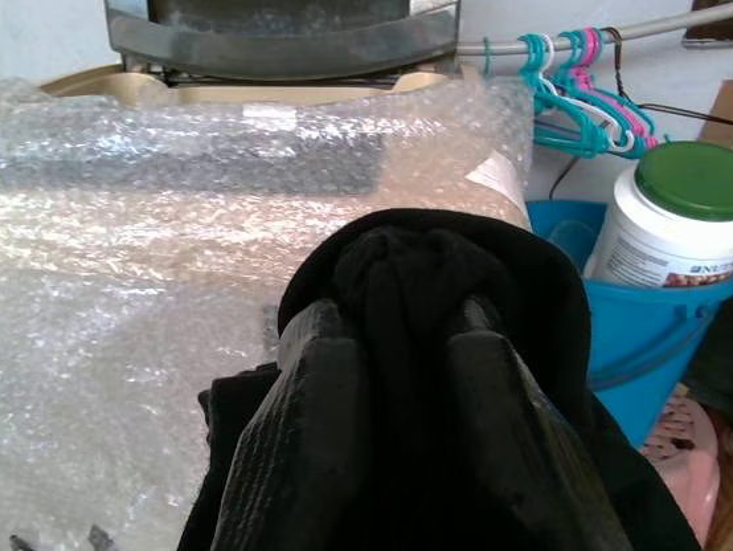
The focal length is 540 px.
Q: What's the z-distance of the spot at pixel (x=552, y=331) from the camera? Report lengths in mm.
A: The camera is 108mm from the spot at pixel (x=552, y=331).
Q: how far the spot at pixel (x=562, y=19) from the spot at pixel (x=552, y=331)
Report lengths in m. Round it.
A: Around 0.70m, point to point.
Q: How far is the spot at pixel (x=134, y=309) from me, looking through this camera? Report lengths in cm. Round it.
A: The camera is 35cm from the spot at pixel (x=134, y=309).
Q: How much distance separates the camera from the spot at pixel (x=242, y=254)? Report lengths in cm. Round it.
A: It's 34cm away.
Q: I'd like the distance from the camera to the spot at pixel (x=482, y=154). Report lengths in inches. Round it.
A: It's roughly 14in from the lens.
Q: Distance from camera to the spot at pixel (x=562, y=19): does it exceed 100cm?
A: No
